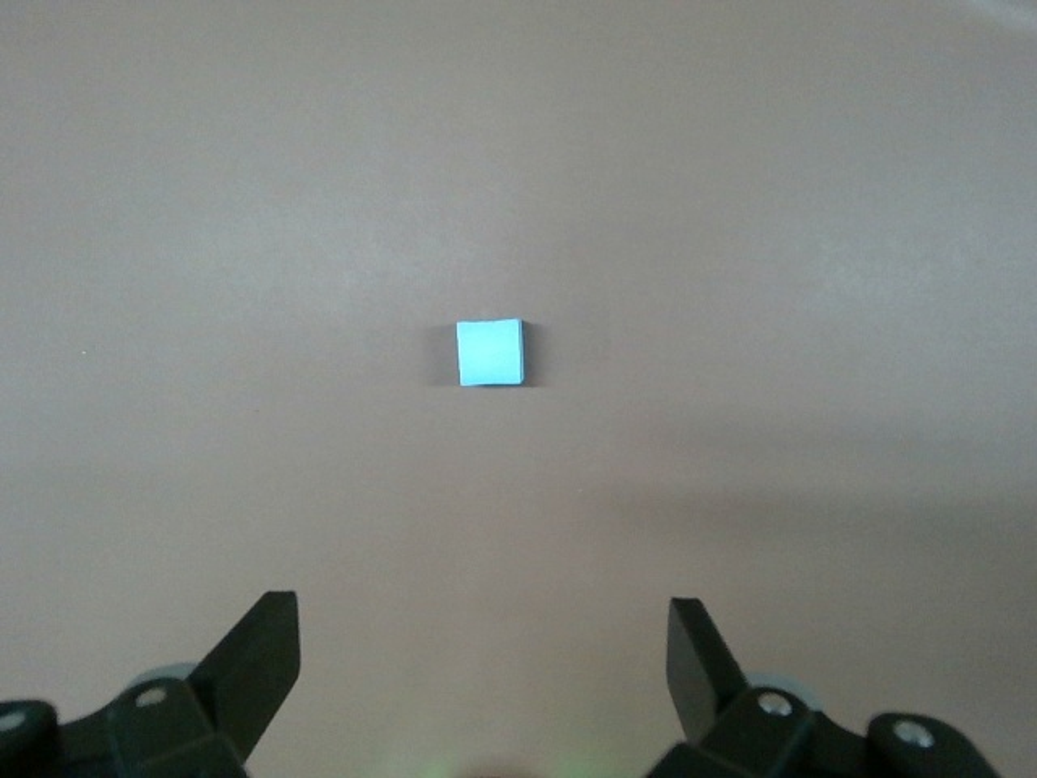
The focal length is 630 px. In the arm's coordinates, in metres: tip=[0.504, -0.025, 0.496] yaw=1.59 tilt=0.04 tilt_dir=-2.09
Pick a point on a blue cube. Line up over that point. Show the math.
Blue cube: at (490, 352)
Where the gripper would land: (532, 423)
Offset right in the picture ≈ -0.038 m
Offset up in the picture ≈ 0.076 m
Picture right, in the arm's axes = (cos(yaw), sin(yaw)) = (cos(1.59), sin(1.59)) = (-0.019, 1.000)
Picture up, in the arm's axes = (-sin(yaw), cos(yaw)) = (-1.000, -0.019)
Move = offset right × picture right + offset up × picture up = -0.038 × (-0.019, 1.000) + 0.076 × (-1.000, -0.019) = (-0.075, -0.039) m
Target = tip + move = (0.504, -0.025) + (-0.075, -0.039) = (0.429, -0.064) m
Distance to move = √((-0.075)² + (-0.039)²) = 0.085 m
Lined up already (within 0.02 m)? 0.085 ≥ 0.02, so no
